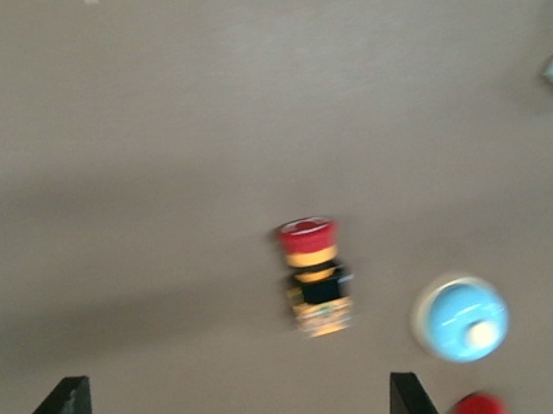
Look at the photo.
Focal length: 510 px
Up or down from the gripper's aim in the wrist cam: how far to the red-capped button near (311, 235) in mm? Answer in a sentence.
Shift 16 mm up to line up.
If the hand keeps moving straight where it points, how far until the fingertips are level with the red-capped button near (311, 235) in mm? Tell me briefly.
Roughly 173 mm.
how much left or right till im lined up with the red-capped button near (311, 235)
(Unit: mm) Answer in a sentence.
My estimate is 37 mm to the right.
